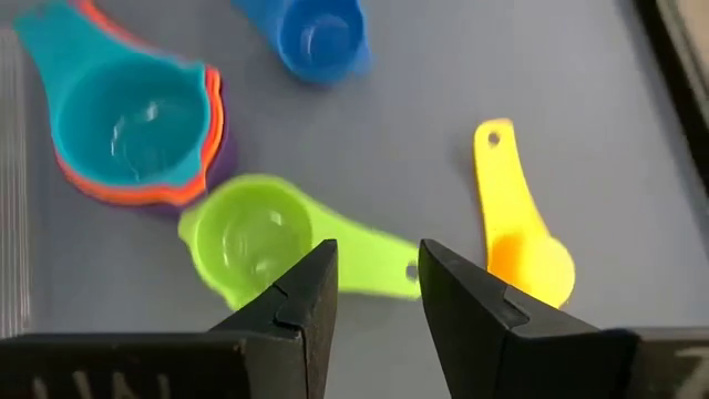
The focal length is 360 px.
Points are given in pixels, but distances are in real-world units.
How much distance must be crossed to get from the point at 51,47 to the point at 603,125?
356mm

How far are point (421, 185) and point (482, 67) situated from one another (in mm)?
112

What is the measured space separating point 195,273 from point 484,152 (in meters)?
0.202

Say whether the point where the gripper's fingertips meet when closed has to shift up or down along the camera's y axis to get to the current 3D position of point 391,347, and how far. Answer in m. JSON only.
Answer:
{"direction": "down", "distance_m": 0.071}

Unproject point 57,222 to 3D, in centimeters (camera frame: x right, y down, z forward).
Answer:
(-17.7, 1.5, 21.4)

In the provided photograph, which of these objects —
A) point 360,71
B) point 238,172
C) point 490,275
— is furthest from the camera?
point 360,71

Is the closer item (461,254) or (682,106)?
(461,254)

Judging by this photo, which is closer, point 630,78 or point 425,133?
point 425,133

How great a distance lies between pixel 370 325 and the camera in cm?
21.7

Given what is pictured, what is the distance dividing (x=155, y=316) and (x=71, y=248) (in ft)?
0.214

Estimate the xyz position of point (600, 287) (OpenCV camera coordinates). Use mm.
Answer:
(166, 60, 238)

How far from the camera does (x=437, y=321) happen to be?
0.092 m

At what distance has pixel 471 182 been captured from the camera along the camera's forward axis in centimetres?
25.0

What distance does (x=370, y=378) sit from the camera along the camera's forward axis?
0.209m

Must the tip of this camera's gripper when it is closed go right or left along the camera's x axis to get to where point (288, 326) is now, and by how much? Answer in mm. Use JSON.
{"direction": "left", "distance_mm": 21}

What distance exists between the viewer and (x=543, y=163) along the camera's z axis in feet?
0.852

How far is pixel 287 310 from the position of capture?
6.4 centimetres

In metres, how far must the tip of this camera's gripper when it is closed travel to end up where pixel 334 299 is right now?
0.025

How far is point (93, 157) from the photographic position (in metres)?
0.175

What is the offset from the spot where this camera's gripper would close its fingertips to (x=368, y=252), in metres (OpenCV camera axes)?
(-0.001, 0.011, 0.090)

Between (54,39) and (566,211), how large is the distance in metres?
0.320

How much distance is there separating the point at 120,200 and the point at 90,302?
0.083 metres

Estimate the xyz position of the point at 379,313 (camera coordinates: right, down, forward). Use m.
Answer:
(0.017, 0.070, 0.219)

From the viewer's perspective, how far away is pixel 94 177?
0.531 ft

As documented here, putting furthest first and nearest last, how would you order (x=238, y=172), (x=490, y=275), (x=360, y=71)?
1. (x=360, y=71)
2. (x=238, y=172)
3. (x=490, y=275)

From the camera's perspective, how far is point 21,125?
22.8 centimetres
